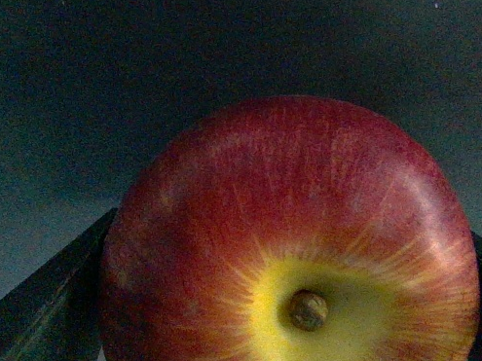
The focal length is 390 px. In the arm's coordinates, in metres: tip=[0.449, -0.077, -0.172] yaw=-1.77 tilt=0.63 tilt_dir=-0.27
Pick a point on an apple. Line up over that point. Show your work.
Apple: at (294, 234)
Going straight down, the gripper lands at: (276, 224)
Gap right in the picture ≈ -0.002 m
Gap up in the picture ≈ 0.003 m
Picture right, in the arm's axes = (cos(yaw), sin(yaw)) = (cos(-1.77), sin(-1.77)) = (-0.198, -0.980)
Picture up, in the arm's axes = (-sin(yaw), cos(yaw)) = (0.980, -0.198)
Move = gap right * picture right + gap up * picture up = -0.002 * (-0.198, -0.980) + 0.003 * (0.980, -0.198) = (0.003, 0.001) m
New position = tip + move = (0.449, -0.077) + (0.003, 0.001) = (0.452, -0.076) m
Distance to move = sqrt(0.003^2 + 0.001^2) = 0.003 m
Lined up already (within 0.02 m)? 0.003 < 0.02, so yes
